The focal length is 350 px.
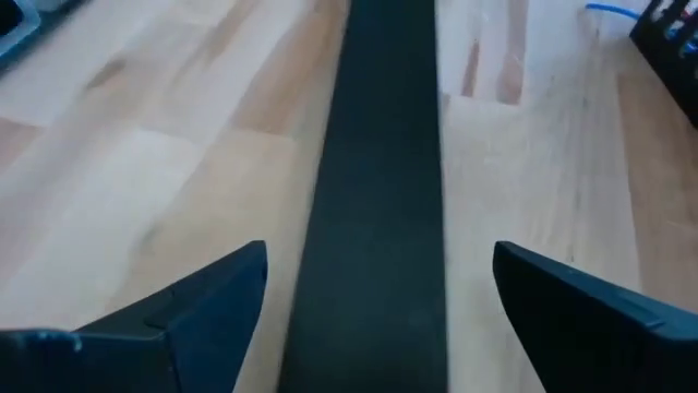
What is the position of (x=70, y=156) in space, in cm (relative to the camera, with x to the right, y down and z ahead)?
(-12.8, -1.9, 16.1)

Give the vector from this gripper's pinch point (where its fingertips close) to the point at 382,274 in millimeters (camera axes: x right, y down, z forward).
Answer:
(1, 8, 14)

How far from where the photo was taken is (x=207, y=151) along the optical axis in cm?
15.9

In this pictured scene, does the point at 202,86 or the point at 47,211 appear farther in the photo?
the point at 202,86

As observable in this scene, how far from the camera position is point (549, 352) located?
82mm

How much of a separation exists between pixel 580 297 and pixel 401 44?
0.156 m

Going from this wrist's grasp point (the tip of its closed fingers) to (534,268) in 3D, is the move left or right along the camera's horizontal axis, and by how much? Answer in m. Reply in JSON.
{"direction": "right", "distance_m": 0.034}

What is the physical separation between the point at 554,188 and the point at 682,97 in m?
0.083

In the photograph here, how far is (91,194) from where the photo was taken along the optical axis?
0.149 meters

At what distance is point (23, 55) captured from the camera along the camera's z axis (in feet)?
0.665

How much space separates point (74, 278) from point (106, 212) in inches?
1.11

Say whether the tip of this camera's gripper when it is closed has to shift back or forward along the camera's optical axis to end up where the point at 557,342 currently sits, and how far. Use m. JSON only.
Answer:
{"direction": "back", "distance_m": 0.031}

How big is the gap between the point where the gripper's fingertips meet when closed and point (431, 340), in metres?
0.030

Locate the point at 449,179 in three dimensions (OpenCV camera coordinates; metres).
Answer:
(0.041, -0.008, 0.145)

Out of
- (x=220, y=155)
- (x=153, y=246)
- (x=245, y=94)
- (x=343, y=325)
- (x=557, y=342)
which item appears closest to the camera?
(x=557, y=342)

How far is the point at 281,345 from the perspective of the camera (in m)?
0.114

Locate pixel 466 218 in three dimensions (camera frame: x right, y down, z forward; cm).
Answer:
(4.4, 0.8, 13.5)

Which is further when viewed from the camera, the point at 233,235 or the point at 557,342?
the point at 233,235

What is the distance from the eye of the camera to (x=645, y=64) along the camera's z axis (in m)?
0.175

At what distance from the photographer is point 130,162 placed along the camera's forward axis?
0.157 meters

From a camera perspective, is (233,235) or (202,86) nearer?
(233,235)

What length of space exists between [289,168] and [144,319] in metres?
0.098

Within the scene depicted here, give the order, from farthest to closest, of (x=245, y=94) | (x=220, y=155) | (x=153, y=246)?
(x=245, y=94) > (x=220, y=155) > (x=153, y=246)

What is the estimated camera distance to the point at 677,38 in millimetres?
161

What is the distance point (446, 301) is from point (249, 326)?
6.5 cm

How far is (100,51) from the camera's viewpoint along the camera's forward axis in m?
0.201

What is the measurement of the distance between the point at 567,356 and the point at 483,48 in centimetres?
16.1
